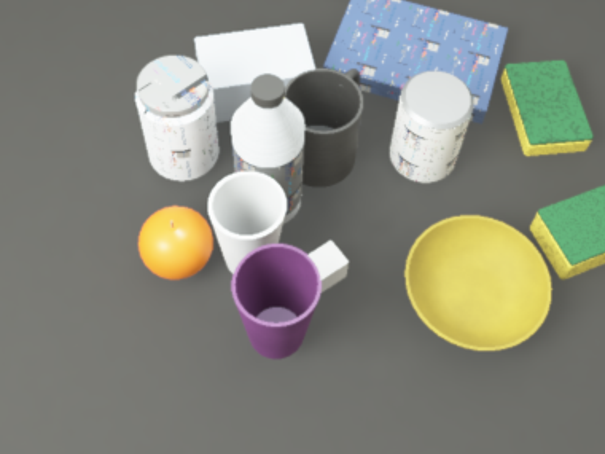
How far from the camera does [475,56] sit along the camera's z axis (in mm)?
971

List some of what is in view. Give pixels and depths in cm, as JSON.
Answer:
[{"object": "cup", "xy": [276, 297], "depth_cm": 82.2}, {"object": "bowl", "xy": [478, 282], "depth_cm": 85.6}, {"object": "jar", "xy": [177, 117], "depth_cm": 80.6}, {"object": "block", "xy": [330, 265], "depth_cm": 83.0}]

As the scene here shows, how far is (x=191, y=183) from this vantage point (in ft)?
2.978

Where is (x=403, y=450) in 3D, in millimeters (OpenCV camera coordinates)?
(92, 201, 781)

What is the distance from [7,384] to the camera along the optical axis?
0.801m

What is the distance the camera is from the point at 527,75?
956 mm

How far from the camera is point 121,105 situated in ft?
3.130

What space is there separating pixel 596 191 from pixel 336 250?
28.2cm

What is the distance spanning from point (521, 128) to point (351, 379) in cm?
34.7

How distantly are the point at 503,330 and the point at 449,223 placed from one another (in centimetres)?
11.7

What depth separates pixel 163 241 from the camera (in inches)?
31.64

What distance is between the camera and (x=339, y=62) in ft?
3.152

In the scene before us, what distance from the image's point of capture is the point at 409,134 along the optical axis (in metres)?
0.849

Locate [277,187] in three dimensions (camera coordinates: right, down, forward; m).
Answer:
(-0.023, -0.038, 0.781)
